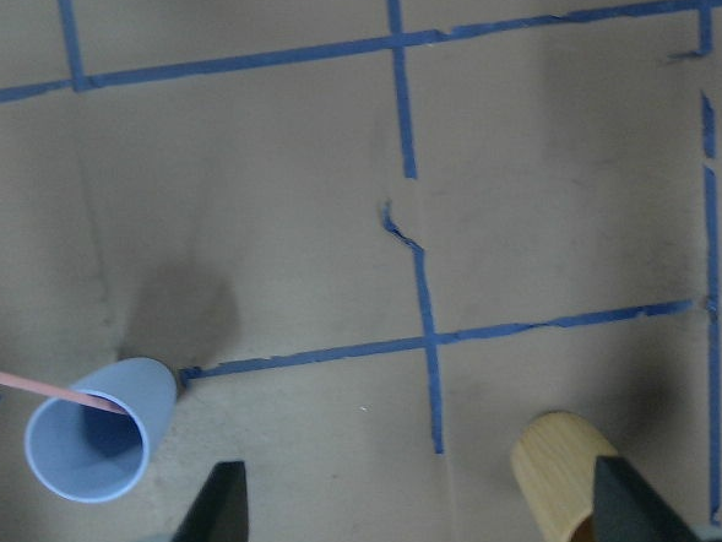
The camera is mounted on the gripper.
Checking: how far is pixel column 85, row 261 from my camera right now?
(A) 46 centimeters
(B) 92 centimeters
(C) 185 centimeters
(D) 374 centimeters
(A)
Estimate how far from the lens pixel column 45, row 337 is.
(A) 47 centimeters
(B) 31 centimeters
(A)
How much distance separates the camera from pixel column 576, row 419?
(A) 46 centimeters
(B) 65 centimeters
(A)
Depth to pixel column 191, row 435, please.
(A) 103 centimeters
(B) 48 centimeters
(B)
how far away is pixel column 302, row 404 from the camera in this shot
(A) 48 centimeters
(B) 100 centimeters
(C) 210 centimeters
(A)
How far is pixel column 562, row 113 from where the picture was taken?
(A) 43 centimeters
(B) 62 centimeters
(A)
